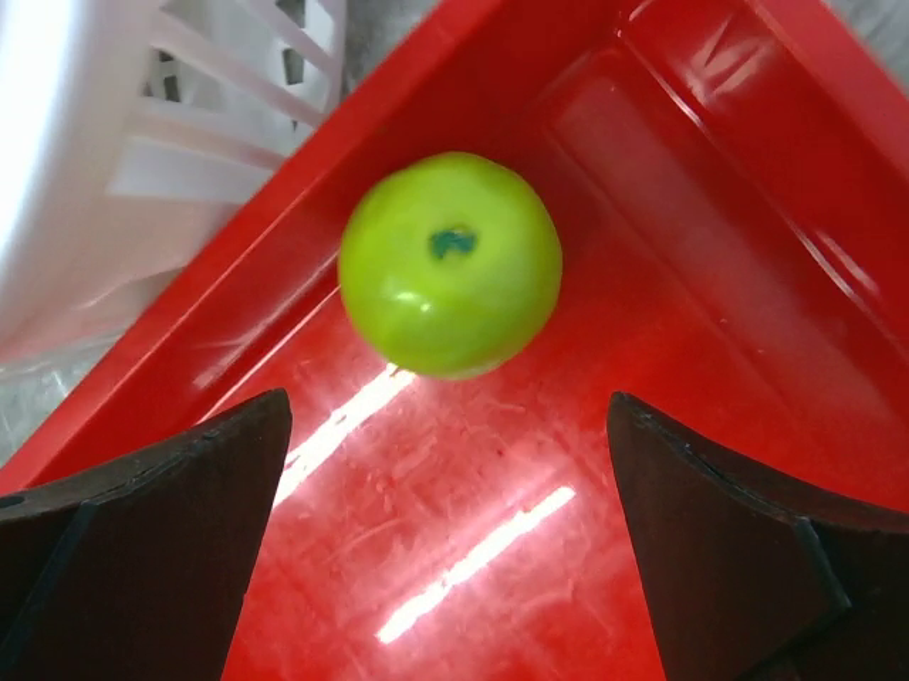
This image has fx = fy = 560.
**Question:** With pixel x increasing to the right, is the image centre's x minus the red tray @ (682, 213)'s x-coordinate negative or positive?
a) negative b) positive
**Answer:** a

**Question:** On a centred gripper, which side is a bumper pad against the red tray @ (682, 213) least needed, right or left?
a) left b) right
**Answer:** a

